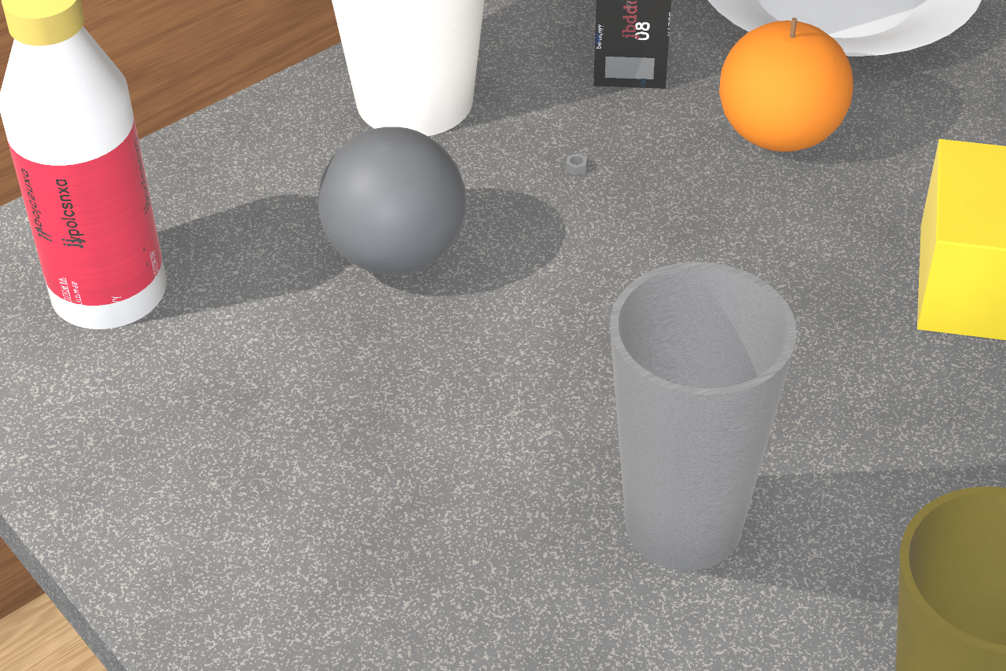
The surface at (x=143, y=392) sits 781 millimetres from the camera.
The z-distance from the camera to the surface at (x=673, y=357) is 695 millimetres.
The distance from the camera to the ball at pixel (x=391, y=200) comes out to 783 millimetres.
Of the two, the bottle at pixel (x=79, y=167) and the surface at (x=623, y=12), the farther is the surface at (x=623, y=12).
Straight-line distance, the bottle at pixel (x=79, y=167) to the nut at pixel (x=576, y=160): 253 millimetres.
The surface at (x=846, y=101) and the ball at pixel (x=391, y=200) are 232 millimetres apart.
